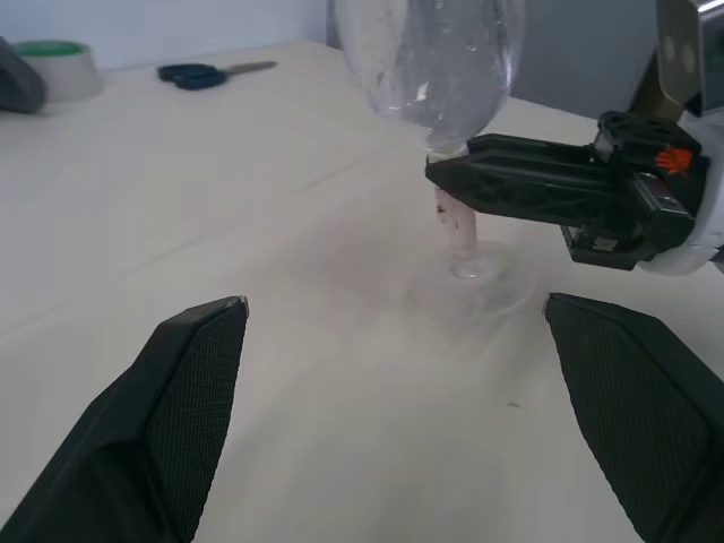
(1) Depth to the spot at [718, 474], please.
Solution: 2.2in.
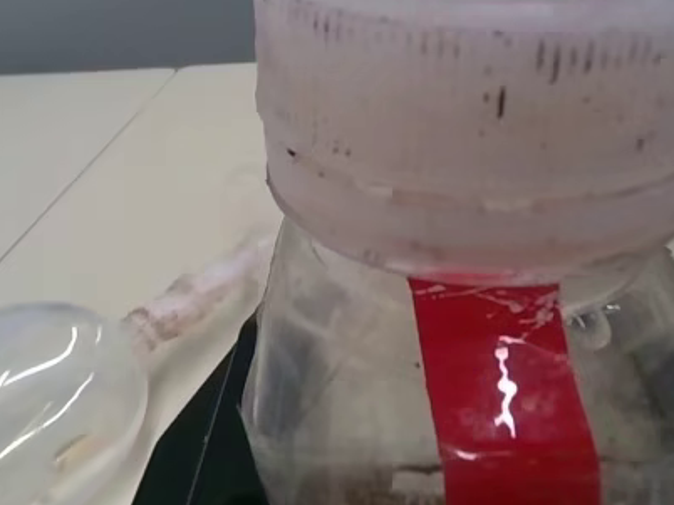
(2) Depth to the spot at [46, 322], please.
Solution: 8.4in.
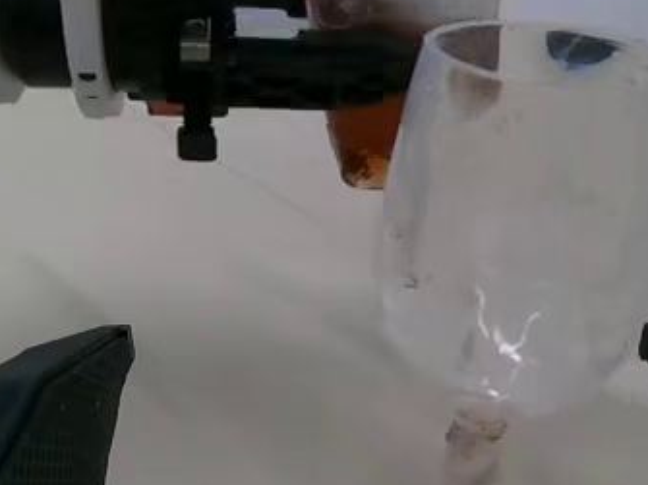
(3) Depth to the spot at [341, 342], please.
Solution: 14.8in.
